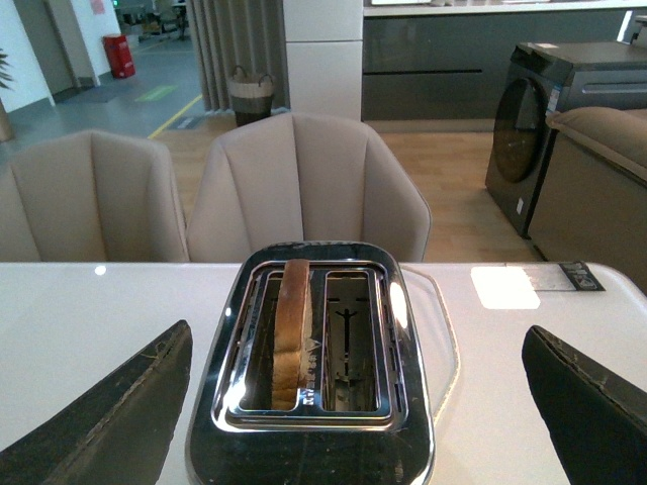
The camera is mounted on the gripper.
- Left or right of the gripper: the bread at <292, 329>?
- left
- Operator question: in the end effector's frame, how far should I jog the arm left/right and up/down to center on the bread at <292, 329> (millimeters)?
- left by 29 millimeters / down by 113 millimeters
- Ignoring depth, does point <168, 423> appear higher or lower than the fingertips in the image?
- lower
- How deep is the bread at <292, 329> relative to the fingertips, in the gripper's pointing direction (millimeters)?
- 130 millimeters
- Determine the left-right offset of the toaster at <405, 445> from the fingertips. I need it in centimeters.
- right by 3.9 centimeters
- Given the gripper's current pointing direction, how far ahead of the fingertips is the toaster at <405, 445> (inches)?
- 2.6 inches
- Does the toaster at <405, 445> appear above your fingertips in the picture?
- no
